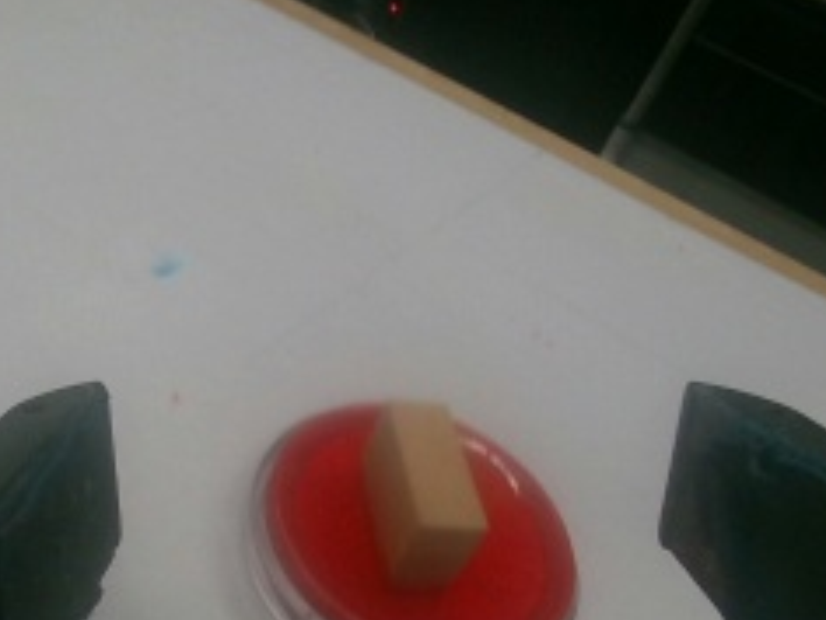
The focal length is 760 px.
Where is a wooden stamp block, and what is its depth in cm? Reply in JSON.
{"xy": [425, 495], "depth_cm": 15.4}
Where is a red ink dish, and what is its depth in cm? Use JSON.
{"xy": [516, 586], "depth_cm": 17.1}
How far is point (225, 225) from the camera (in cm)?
27.4
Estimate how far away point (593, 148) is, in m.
1.63
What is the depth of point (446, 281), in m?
0.29
